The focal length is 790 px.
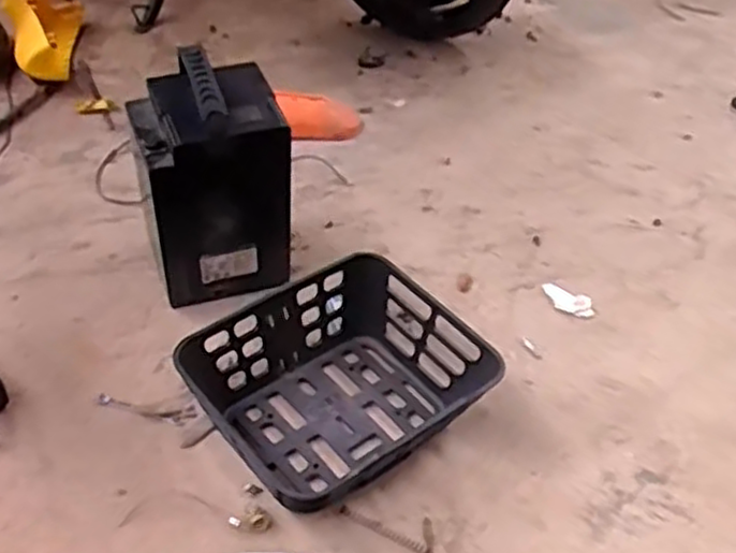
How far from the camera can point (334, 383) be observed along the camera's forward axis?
1037 mm

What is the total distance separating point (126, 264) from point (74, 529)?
0.45 metres

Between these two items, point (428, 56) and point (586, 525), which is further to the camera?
point (428, 56)

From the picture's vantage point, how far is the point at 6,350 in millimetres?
1007

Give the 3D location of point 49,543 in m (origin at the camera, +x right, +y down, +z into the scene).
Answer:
(-0.350, 0.293, 0.818)

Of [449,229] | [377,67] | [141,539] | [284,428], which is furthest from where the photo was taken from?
[377,67]

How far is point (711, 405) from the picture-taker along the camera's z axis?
3.575ft

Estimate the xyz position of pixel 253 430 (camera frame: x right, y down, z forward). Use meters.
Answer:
(-0.144, 0.192, 0.962)

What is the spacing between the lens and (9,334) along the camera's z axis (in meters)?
1.03

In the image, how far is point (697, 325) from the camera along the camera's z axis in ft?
3.99

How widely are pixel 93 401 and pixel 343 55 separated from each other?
110.8 cm

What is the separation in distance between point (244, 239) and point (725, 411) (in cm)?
69.7

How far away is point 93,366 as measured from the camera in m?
1.01

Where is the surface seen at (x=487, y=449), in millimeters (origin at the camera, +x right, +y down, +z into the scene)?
(151, 220, 991)

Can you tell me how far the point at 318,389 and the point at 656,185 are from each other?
0.83 meters

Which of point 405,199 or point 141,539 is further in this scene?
point 405,199

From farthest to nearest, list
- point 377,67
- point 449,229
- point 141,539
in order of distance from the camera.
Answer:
point 377,67 > point 449,229 > point 141,539

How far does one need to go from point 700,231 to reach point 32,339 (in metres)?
1.11

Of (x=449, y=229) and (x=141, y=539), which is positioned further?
(x=449, y=229)

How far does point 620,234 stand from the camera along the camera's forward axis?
54.46 inches

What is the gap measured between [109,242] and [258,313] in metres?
0.35

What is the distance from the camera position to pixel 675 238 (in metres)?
1.38

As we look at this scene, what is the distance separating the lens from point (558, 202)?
4.755 ft
